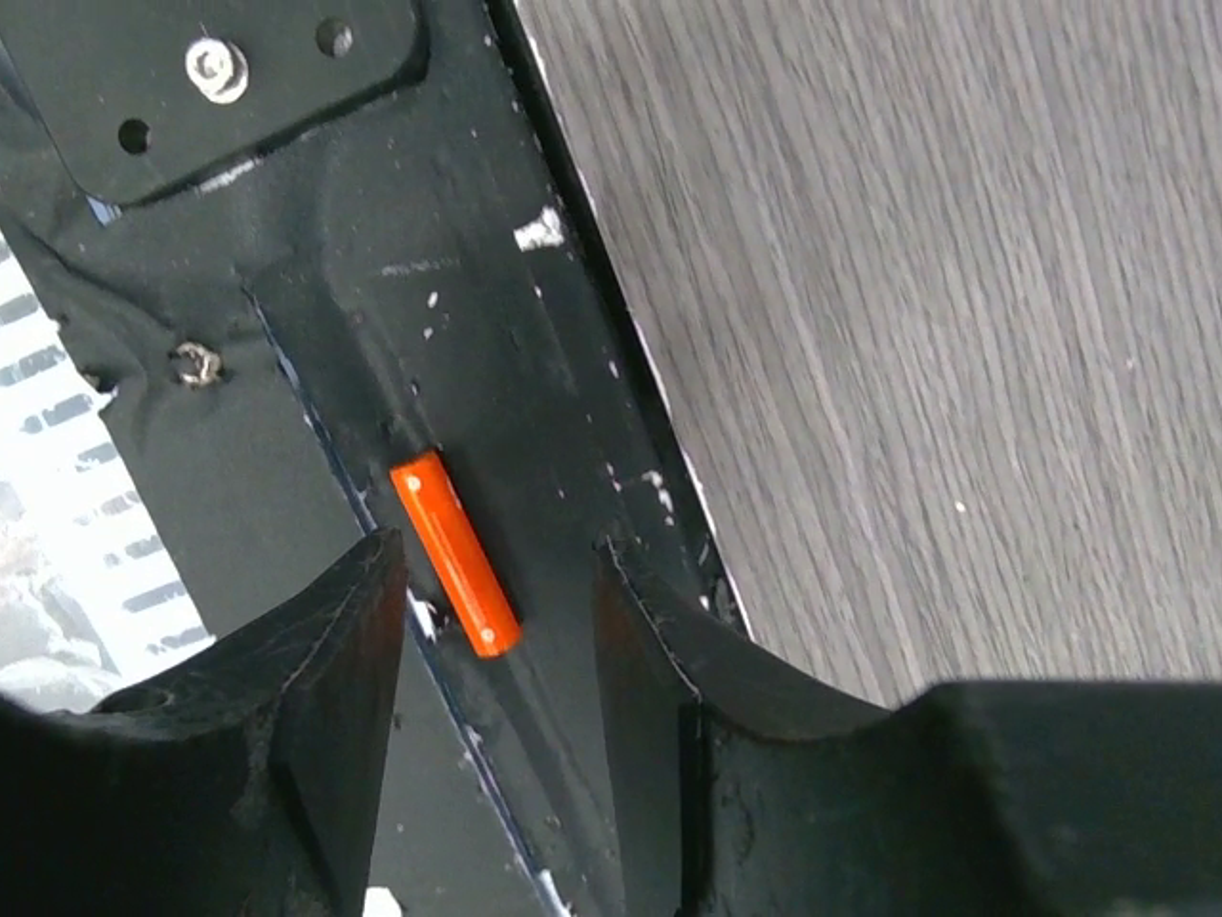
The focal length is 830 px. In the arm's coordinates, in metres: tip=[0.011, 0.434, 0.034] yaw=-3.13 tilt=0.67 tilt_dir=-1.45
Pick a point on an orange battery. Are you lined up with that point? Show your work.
Orange battery: at (421, 478)
Going straight down, the gripper lands at: (506, 524)
Error right in the picture ≈ -0.016 m
Error up in the picture ≈ 0.010 m
Picture right, in the arm's axes = (cos(yaw), sin(yaw)) = (cos(-3.13), sin(-3.13)) = (-1.000, -0.012)
Picture up, in the arm's axes = (-sin(yaw), cos(yaw)) = (0.012, -1.000)
Move = error right · picture right + error up · picture up = -0.016 · (-1.000, -0.012) + 0.010 · (0.012, -1.000) = (0.016, -0.010) m
Target = tip + move = (0.011, 0.434) + (0.016, -0.010) = (0.027, 0.424) m
Length of the move = √(0.016² + (-0.010)²) = 0.019 m
Lined up (within 0.02 m)? 0.019 < 0.02, so yes
